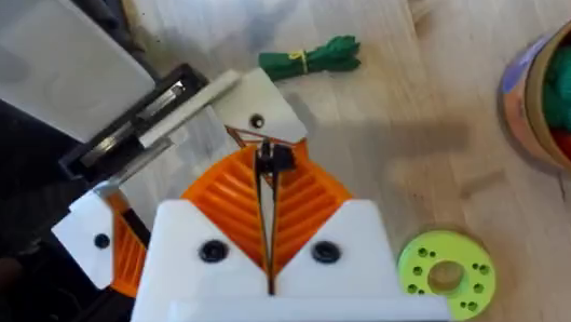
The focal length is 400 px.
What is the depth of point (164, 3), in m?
0.449
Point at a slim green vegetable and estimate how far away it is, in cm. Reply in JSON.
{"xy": [311, 55], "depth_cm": 39.9}
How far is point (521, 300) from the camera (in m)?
0.389
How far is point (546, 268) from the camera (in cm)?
38.4
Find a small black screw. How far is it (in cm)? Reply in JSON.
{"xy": [275, 159], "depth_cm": 17.9}
